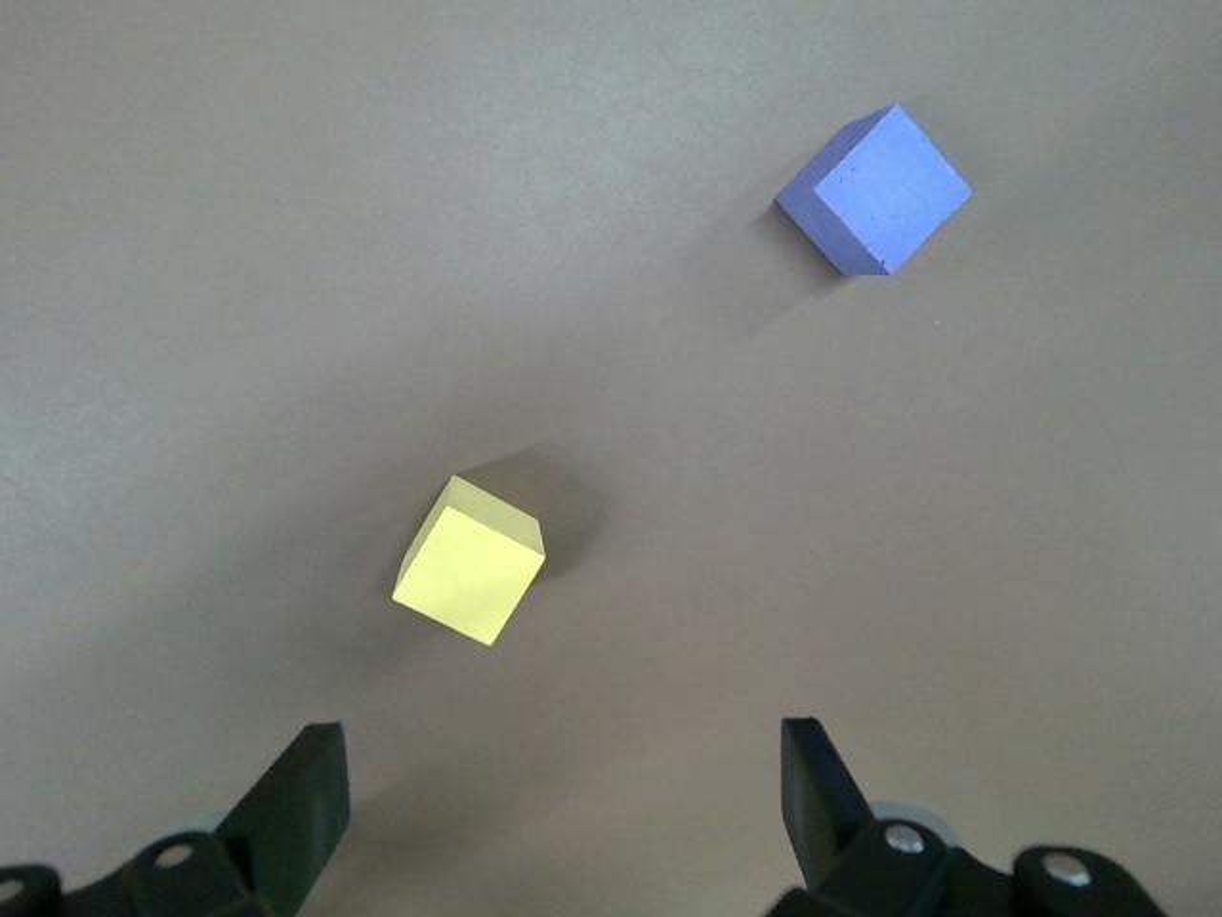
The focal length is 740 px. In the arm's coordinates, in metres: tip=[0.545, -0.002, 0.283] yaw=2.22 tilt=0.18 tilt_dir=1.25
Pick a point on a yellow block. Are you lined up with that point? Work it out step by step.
Yellow block: at (472, 562)
Going straight down, the gripper lands at: (542, 437)
Offset right in the picture ≈ -0.040 m
Offset up in the picture ≈ -0.051 m
Picture right, in the arm's axes = (cos(yaw), sin(yaw)) = (cos(2.22), sin(2.22)) = (-0.605, 0.797)
Picture up, in the arm's axes = (-sin(yaw), cos(yaw)) = (-0.797, -0.605)
Move = offset right × picture right + offset up × picture up = -0.040 × (-0.605, 0.797) + (-0.051) × (-0.797, -0.605) = (0.065, -0.001) m
Target = tip + move = (0.545, -0.002) + (0.065, -0.001) = (0.610, -0.003) m
Length of the move = √(0.065² + (-0.001)²) = 0.065 m
Lined up (within 0.02 m)? 0.065 ≥ 0.02, so no
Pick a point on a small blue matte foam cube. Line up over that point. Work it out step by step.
Small blue matte foam cube: at (881, 186)
Going straight down, the gripper lands at: (542, 437)
Offset right in the picture ≈ 0.172 m
Offset up in the picture ≈ 0.137 m
Picture right, in the arm's axes = (cos(yaw), sin(yaw)) = (cos(2.22), sin(2.22)) = (-0.605, 0.797)
Picture up, in the arm's axes = (-sin(yaw), cos(yaw)) = (-0.797, -0.605)
Move = offset right × picture right + offset up × picture up = 0.172 × (-0.605, 0.797) + 0.137 × (-0.797, -0.605) = (-0.213, 0.054) m
Target = tip + move = (0.545, -0.002) + (-0.213, 0.054) = (0.332, 0.052) m
Length of the move = √((-0.213)² + 0.054²) = 0.220 m
Lined up to begin with (within 0.02 m)? 0.220 ≥ 0.02, so no
